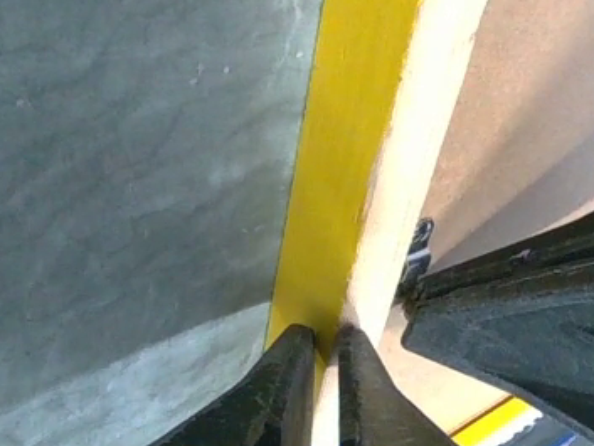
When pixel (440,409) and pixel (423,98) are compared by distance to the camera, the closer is pixel (423,98).
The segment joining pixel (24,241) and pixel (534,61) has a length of 0.110 m.
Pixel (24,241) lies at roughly 0.111 m from the camera.
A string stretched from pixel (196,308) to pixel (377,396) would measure 0.054 m.
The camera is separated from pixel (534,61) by 0.157 m.
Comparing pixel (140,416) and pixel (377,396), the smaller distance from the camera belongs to pixel (377,396).
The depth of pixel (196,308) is 0.145 m.
